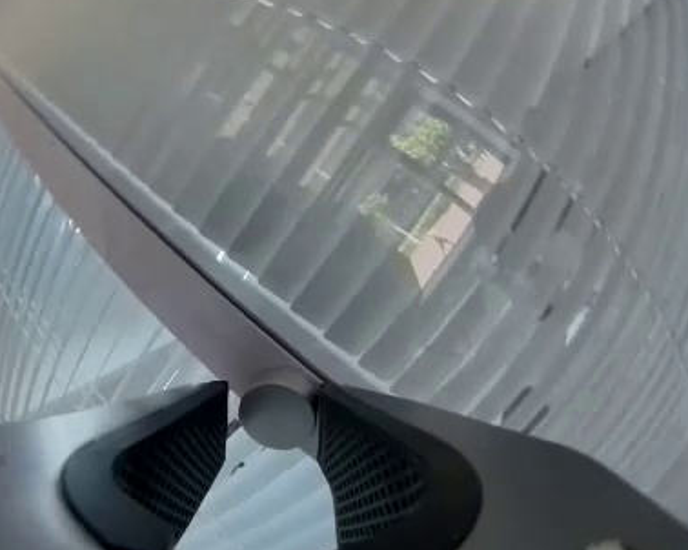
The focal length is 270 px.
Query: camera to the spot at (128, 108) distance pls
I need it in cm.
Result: 10.0 centimeters
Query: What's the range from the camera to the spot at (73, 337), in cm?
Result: 12.5 centimeters
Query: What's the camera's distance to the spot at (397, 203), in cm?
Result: 11.1 centimeters
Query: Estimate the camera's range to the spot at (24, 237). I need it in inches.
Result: 4.4 inches
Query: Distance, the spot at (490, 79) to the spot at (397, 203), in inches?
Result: 3.0 inches
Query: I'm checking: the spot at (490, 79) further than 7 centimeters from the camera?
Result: Yes
